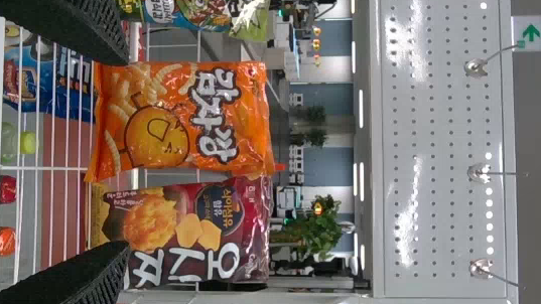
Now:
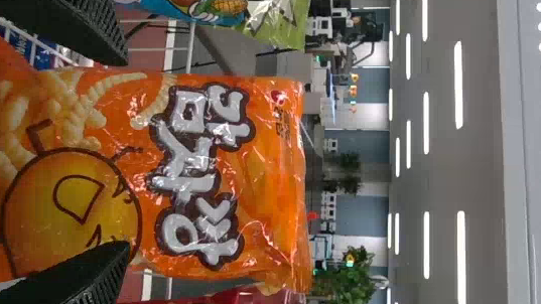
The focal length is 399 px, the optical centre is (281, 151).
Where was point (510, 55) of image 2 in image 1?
[376, 46]
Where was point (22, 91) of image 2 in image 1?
[125, 77]
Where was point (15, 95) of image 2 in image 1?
[122, 80]
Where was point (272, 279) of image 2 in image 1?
[254, 169]
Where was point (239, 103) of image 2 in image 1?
[231, 78]
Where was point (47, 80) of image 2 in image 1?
[135, 70]
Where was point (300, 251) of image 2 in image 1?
[267, 155]
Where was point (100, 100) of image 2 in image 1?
[162, 80]
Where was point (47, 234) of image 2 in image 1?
[146, 146]
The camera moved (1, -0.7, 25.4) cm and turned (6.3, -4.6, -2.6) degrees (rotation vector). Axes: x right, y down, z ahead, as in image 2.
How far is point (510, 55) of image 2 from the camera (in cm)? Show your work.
In image 1: (376, 46)
Lens distortion: small
Corrected for the turn = (376, 46) rotated by (-6.3, 4.6, 2.6) degrees = (412, 95)
Disparity in x = 412 − 510 = -98 px
Pixels from centre = 412 − 281 = 131 px
Depth = (focal length × move right − pixels from centre × move ahead) / disparity = (399 × 1 − 131 × 25.4) / (-98) = (399 − 3327.4) / (-98) = -2928.4 / (-98) = 29.9 cm
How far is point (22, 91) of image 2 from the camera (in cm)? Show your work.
In image 1: (125, 77)
Lens distortion: small
Corrected for the turn = (125, 77) rotated by (-6.3, 4.6, 2.6) degrees = (165, 117)
Disparity in x = 165 − 22 = 143 px
Pixels from centre = 165 − 281 = -116 px
Depth = (focal length × move right − pixels from centre × move ahead) / disparity = (399 × 1 − (-116) × 25.4) / 143 = (399 − (-2946.4)) / 143 = 3345.4 / 143 = 23.4 cm
